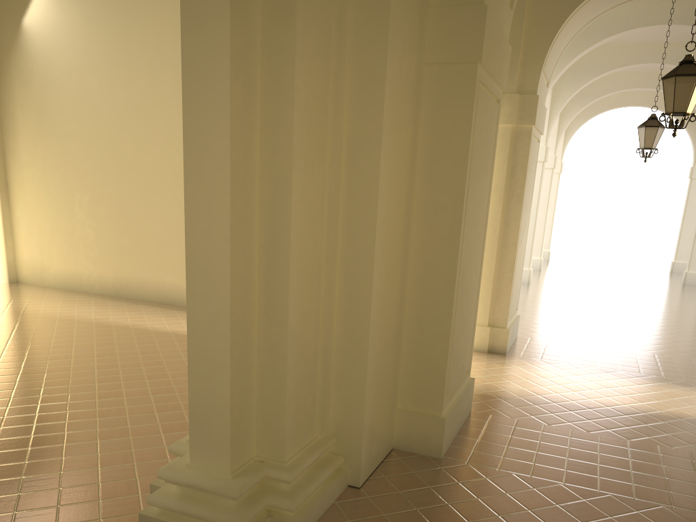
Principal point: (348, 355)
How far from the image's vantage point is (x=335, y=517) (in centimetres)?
471

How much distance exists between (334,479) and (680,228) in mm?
23048

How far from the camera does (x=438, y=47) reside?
5010 mm

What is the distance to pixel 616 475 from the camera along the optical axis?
5.71m

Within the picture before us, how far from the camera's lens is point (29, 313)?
1088cm

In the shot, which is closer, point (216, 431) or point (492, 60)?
point (216, 431)

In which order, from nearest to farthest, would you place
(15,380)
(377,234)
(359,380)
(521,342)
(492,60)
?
1. (377,234)
2. (359,380)
3. (492,60)
4. (15,380)
5. (521,342)

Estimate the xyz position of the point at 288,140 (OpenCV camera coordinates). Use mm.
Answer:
(-388, -1407, 3883)

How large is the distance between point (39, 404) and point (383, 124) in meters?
4.92

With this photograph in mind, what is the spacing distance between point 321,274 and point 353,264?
29 centimetres

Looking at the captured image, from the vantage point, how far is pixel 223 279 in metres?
3.90

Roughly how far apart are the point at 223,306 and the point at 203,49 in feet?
5.11

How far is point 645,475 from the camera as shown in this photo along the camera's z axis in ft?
18.8

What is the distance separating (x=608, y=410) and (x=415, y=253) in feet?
12.1

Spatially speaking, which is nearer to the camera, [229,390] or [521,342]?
[229,390]

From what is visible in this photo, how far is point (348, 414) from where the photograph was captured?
5058 mm

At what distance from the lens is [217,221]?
3820 millimetres

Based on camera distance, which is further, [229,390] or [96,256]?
[96,256]

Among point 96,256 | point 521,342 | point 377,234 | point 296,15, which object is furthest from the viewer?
point 96,256

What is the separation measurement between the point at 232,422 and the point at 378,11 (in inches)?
121

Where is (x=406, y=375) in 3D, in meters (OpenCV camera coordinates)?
(0.58, 0.19, 5.85)

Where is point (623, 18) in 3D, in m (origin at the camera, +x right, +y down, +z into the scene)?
(5.83, -7.14, 12.60)

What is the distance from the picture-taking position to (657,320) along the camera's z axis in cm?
1352
